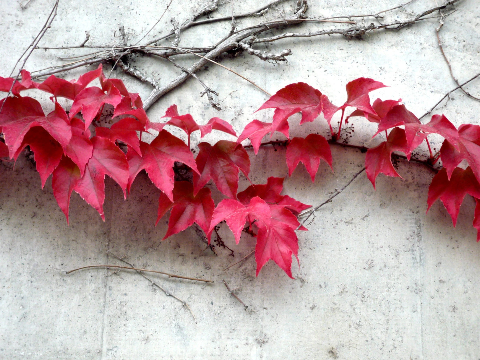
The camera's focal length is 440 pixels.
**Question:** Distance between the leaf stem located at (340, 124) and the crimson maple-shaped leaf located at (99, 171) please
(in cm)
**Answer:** 40.0 cm or so.

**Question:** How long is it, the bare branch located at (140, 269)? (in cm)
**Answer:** I'd say 25.2 cm.

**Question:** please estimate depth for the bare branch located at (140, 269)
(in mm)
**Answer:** Somewhere near 753 mm.

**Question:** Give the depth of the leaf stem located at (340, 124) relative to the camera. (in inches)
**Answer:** Its depth is about 29.4 in.

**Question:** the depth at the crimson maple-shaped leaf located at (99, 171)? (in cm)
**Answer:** Around 65.7 cm.

